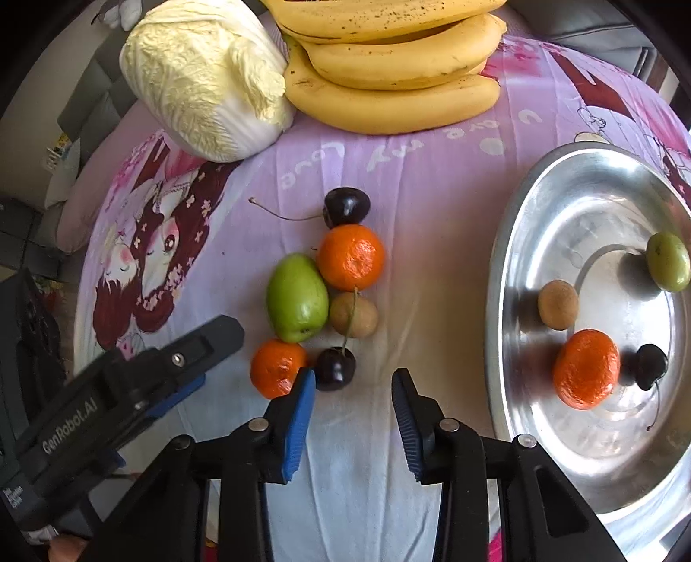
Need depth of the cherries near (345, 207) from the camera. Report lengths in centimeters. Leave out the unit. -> 14.5
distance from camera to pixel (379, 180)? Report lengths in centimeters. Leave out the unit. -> 16.4
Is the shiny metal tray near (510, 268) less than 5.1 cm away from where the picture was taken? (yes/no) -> no
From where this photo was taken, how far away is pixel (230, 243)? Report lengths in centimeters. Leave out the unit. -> 19.4
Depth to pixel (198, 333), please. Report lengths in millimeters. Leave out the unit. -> 103
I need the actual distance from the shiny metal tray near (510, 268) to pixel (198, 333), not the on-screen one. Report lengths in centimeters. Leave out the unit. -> 14.4
